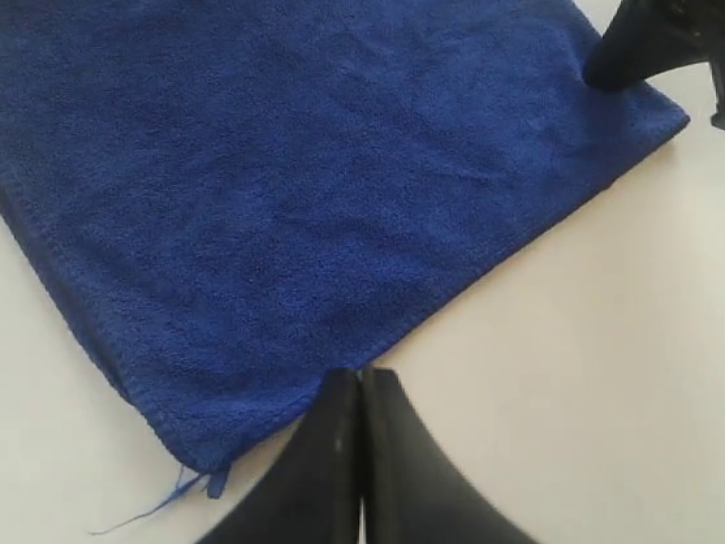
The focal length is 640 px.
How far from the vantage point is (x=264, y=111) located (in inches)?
12.19

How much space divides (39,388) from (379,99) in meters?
0.20

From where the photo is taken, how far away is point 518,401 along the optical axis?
276 mm

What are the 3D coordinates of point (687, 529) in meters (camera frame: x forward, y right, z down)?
(0.265, 0.130, 0.102)

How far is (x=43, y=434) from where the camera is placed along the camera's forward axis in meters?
0.25

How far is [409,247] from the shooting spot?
0.29 metres

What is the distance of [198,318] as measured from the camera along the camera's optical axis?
0.26 metres

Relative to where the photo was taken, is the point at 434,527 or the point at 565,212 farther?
the point at 565,212

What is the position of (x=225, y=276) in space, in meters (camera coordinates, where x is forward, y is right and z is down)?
(0.271, -0.058, 0.002)

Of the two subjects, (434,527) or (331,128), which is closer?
(434,527)

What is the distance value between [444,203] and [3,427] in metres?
0.21

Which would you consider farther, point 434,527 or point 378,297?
point 378,297

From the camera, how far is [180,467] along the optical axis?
0.25 meters

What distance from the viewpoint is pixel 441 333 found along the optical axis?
285mm

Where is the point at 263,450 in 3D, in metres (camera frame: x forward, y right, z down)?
(0.255, -0.039, 0.070)

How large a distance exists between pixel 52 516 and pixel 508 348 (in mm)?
191

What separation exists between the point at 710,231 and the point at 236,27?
0.27 m

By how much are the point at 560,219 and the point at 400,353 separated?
4.25 inches

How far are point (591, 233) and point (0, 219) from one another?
27.5 cm

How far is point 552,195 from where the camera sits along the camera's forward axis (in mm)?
317

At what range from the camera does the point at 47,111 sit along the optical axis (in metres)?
0.29
